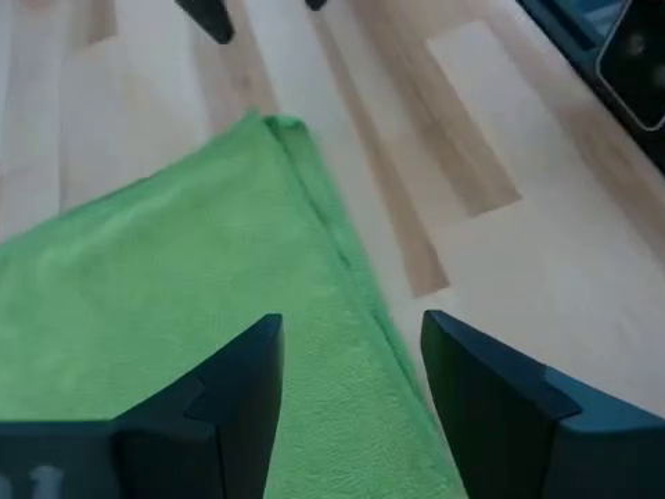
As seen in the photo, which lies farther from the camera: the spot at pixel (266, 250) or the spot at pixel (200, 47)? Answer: The spot at pixel (200, 47).
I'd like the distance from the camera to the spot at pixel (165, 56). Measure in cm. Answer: 28.7 cm.
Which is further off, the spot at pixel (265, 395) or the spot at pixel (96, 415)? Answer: The spot at pixel (96, 415).
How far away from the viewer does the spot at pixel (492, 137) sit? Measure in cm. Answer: 21.5 cm.
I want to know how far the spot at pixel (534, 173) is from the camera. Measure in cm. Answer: 20.3 cm.
